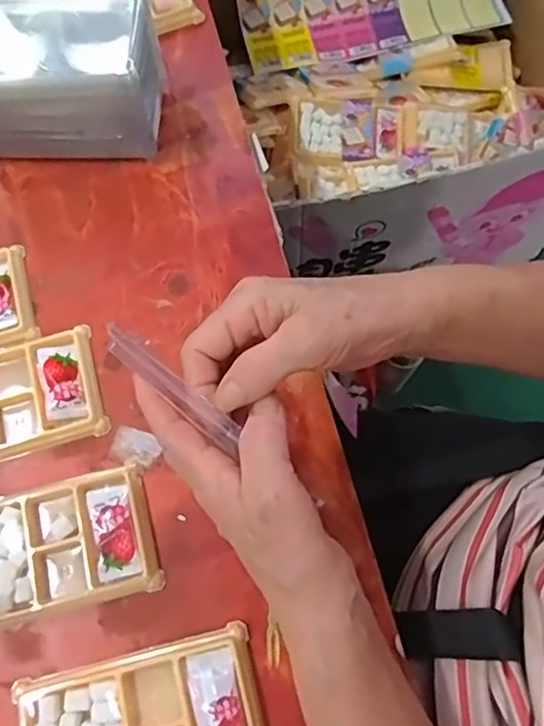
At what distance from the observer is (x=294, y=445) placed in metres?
0.40

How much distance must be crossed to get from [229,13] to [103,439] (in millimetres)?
611

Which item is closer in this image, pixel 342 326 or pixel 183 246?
pixel 342 326

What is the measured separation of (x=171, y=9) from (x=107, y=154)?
0.524ft

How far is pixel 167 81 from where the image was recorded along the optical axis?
1.596 feet

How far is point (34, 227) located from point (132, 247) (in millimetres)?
81

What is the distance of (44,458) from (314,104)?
505 millimetres

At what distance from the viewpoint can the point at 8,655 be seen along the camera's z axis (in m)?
0.36

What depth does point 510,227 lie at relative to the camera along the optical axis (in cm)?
74.5

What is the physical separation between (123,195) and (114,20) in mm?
122

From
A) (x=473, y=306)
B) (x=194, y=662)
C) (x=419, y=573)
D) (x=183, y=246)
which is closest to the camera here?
(x=473, y=306)

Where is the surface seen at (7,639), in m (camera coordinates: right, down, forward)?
(-0.162, 0.169, 0.361)

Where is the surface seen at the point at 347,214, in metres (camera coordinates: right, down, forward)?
(0.079, -0.157, 0.624)

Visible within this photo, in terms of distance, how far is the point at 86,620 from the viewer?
0.36 m

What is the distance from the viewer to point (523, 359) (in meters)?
0.35

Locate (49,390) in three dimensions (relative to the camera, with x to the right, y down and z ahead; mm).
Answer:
(-151, 18, 394)

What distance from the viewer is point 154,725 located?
0.34 m

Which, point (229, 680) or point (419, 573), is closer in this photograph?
point (229, 680)

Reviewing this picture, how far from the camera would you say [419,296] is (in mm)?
302

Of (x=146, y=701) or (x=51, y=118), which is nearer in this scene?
(x=146, y=701)

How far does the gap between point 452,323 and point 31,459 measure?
28.3 centimetres

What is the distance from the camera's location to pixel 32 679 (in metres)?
0.35

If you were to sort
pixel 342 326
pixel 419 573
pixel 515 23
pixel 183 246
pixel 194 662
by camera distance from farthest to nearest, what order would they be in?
pixel 515 23, pixel 183 246, pixel 419 573, pixel 194 662, pixel 342 326
